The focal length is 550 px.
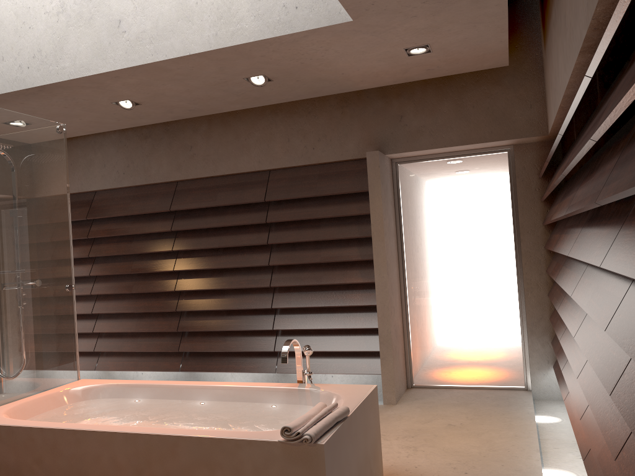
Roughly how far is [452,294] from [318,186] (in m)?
1.47

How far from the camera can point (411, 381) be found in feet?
15.7

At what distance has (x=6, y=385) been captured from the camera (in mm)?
3121

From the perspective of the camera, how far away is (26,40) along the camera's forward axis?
3809 mm

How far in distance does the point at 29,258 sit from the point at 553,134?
371cm

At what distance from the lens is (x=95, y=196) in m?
5.63

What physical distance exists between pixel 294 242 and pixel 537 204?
80.5 inches

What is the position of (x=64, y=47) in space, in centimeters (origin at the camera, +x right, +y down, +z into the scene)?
(-171, -128, 370)

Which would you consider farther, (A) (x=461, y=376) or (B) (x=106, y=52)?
(A) (x=461, y=376)

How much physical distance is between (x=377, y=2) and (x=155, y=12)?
4.87ft

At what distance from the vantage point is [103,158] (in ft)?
18.1

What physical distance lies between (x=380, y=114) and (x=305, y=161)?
76 cm

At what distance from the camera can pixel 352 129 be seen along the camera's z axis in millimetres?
4663

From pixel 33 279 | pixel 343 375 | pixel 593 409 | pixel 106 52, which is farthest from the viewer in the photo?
pixel 343 375

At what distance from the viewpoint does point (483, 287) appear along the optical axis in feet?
15.0

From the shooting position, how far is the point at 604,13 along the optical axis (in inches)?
74.8

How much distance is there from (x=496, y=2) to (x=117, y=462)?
2.95 meters

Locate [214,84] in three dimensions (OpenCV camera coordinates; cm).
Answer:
(-75, -112, 400)

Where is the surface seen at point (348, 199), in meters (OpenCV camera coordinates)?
(0.26, -0.33, 4.68)

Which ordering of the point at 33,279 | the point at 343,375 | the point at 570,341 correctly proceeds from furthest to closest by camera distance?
the point at 343,375, the point at 33,279, the point at 570,341

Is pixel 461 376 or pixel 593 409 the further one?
pixel 461 376

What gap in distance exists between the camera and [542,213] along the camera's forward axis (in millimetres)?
4404
